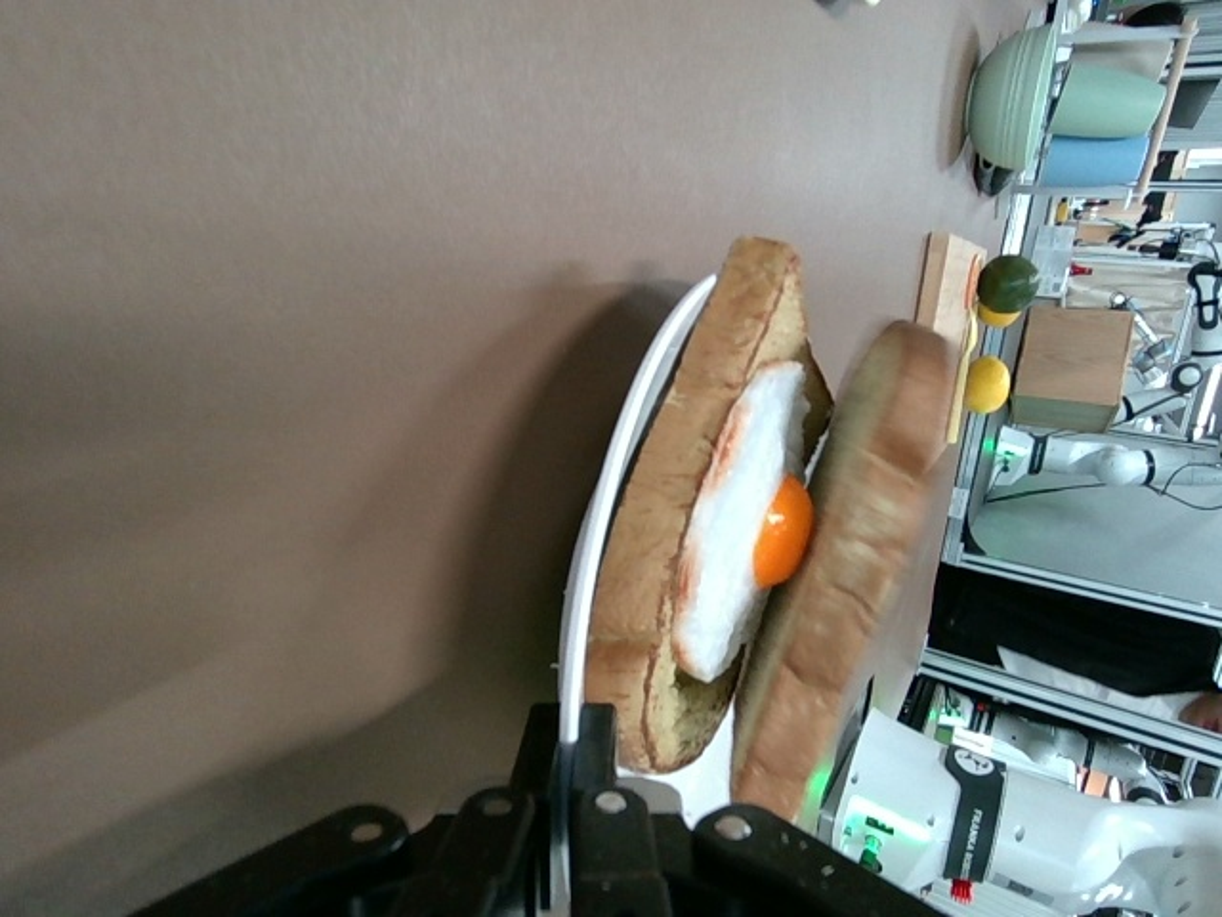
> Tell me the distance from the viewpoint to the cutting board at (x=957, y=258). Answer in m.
0.692
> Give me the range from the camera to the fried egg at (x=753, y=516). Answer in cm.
18.9
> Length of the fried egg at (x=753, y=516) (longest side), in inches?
3.5
